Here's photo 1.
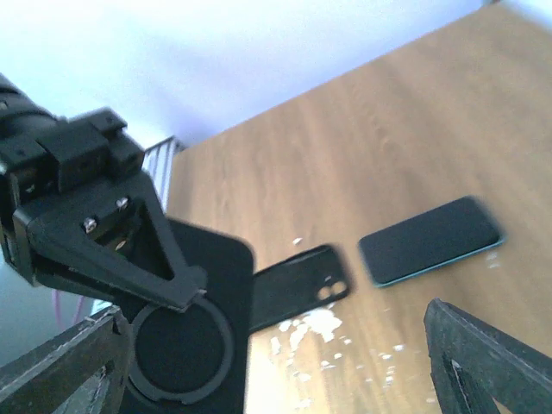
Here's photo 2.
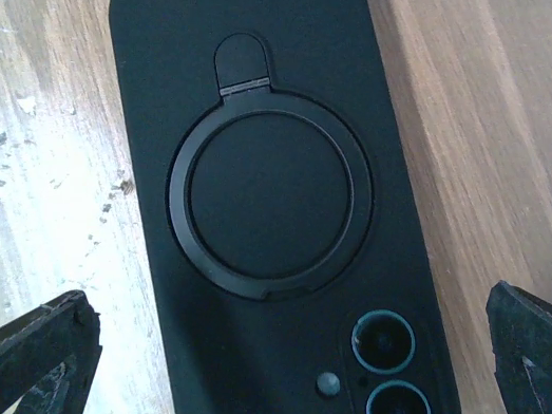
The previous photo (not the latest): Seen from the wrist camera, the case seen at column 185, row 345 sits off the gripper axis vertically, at 6.8 cm down.
